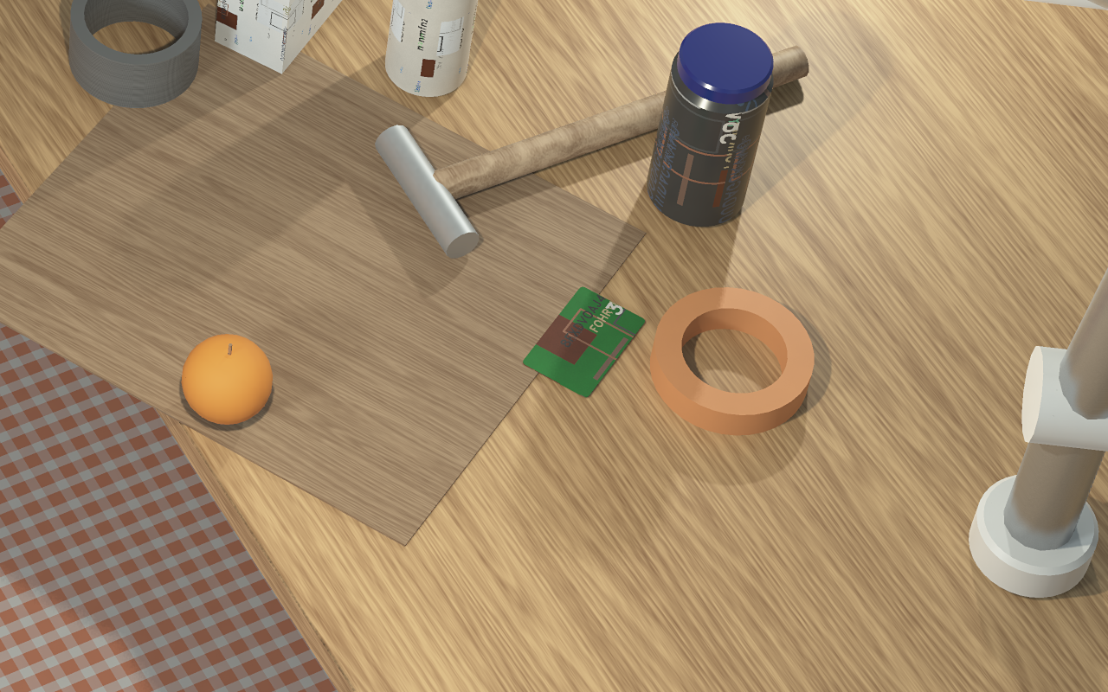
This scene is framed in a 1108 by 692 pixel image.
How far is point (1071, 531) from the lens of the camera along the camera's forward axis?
2.698 metres

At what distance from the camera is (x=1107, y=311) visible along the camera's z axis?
247.0 centimetres

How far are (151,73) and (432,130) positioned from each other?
0.695ft

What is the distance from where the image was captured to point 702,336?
282.6 cm

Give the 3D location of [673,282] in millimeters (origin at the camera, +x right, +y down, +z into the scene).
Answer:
(87, -46, 2854)

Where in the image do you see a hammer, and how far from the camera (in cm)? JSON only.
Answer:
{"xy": [524, 157], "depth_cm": 287.6}

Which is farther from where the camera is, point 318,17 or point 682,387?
point 318,17

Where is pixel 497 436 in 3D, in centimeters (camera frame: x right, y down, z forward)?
(-3.9, 6.3, 274.9)

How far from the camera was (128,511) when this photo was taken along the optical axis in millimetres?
3444

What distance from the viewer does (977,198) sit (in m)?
2.939

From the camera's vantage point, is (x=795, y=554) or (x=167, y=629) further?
(x=167, y=629)

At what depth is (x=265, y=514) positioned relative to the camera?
268.5 cm

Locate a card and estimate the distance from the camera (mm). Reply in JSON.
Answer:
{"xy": [583, 342], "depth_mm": 2806}

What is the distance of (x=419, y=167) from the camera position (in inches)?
112.35

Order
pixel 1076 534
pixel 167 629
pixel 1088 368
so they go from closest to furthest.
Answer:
pixel 1088 368
pixel 1076 534
pixel 167 629

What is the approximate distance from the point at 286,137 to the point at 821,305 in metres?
0.410

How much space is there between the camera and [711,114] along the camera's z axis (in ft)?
9.137

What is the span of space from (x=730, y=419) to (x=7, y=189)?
1106 mm

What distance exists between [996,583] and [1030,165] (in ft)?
1.287
